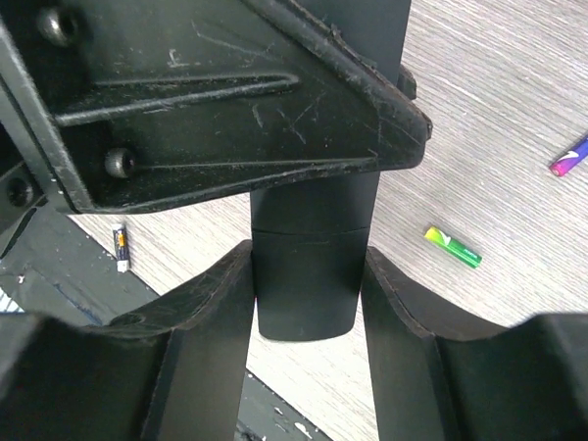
Question: To grab the blue-purple battery @ (580, 151), do I steer left or right?
A. left
B. right
Answer: B. right

Question: In the direction the gripper is pointing, how far off is the blue-purple battery @ (580, 151)?
A. 6.3 cm
B. 20.5 cm
C. 37.1 cm
D. 11.4 cm
Answer: D. 11.4 cm

Question: how far is the green battery @ (434, 234) away from the gripper tips
A. 27.5 cm
B. 9.1 cm
C. 15.8 cm
D. 5.2 cm
Answer: C. 15.8 cm

